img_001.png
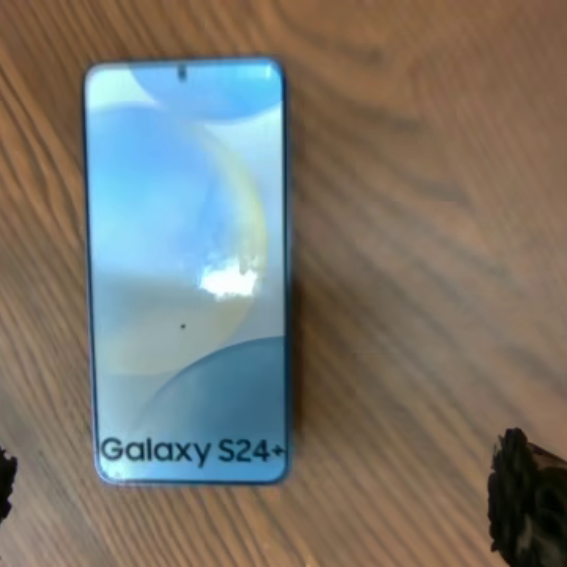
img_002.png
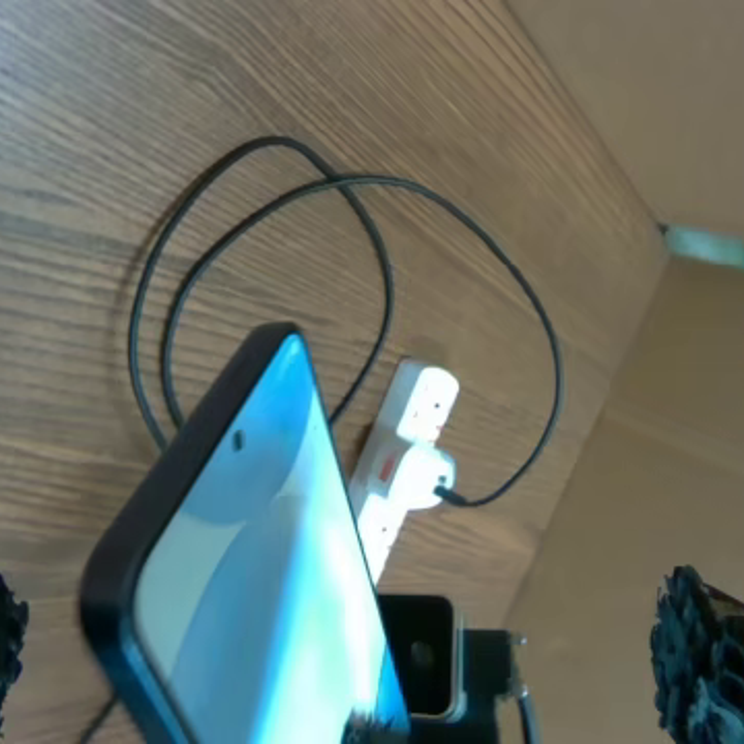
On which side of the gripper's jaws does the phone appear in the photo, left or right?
left
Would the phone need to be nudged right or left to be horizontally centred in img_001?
right
